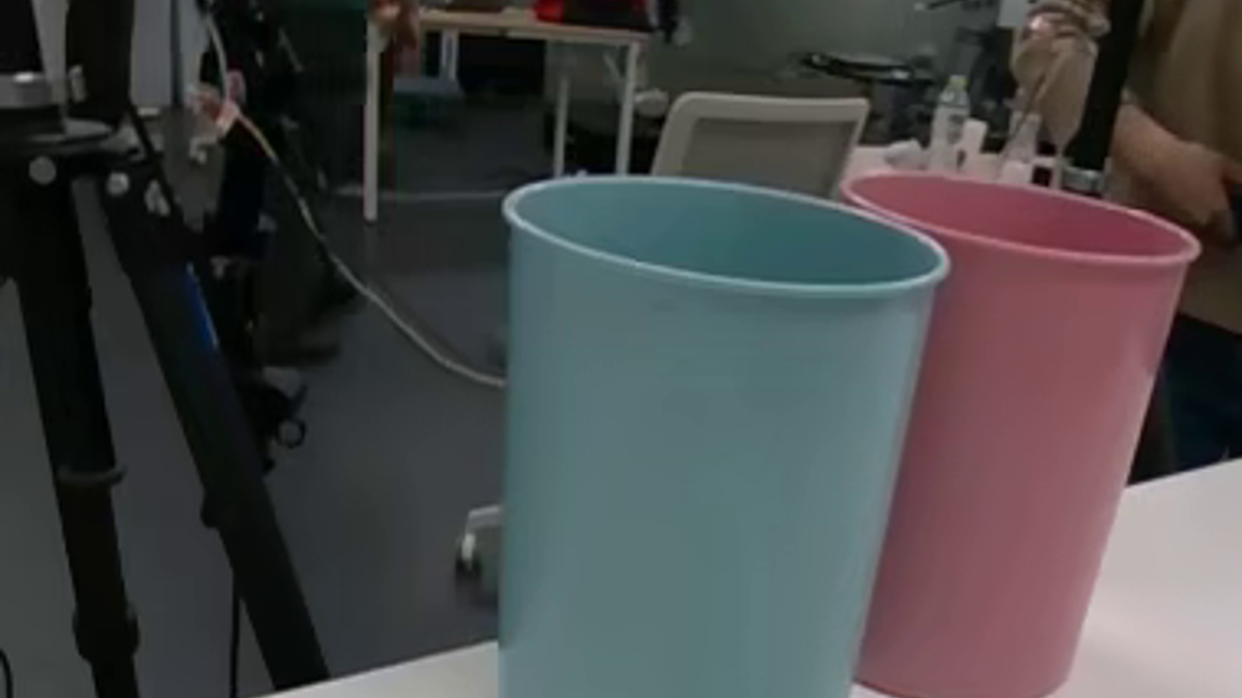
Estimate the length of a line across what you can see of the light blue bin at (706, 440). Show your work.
True size ≈ 13.2 cm
Opposite edges: (505, 500), (885, 505)
Apparent size = √((885 − 505)² + (505 − 500)²) = 380 px
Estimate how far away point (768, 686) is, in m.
0.46
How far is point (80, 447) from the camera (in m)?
0.69
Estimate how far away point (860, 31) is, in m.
5.70
